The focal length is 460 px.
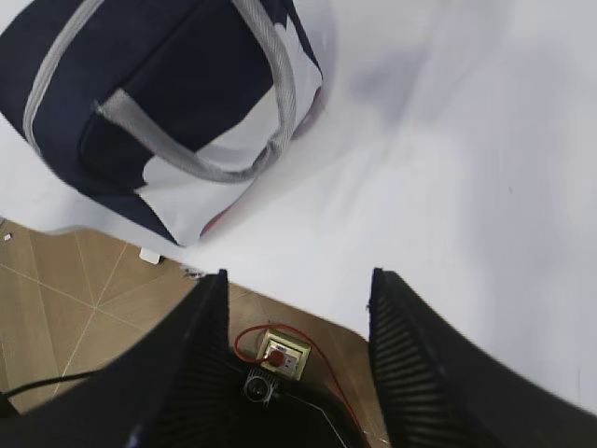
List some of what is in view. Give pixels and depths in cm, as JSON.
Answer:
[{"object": "lunch bag", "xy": [176, 84], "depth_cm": 30.2}]

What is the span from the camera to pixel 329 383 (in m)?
1.170

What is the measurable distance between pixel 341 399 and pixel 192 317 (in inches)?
45.84

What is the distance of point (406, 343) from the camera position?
8.9 cm

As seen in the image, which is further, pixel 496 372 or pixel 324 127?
pixel 324 127

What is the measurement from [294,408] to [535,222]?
2.661ft

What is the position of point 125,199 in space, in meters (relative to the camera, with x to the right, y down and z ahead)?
(-0.150, -0.007, 0.393)

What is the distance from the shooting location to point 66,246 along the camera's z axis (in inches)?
55.84

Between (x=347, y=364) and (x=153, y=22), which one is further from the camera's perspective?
(x=347, y=364)

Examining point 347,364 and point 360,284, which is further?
point 347,364

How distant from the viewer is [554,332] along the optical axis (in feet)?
1.281

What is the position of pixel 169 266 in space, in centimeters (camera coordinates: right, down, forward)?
(-38.3, 17.4, 133.8)

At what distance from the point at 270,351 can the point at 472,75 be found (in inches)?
36.42

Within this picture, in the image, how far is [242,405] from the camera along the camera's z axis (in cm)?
102.5

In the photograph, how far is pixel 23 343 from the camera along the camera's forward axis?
4.432ft

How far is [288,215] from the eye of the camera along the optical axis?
465 mm

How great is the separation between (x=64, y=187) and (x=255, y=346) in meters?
0.826

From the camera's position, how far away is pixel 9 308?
1.391 m
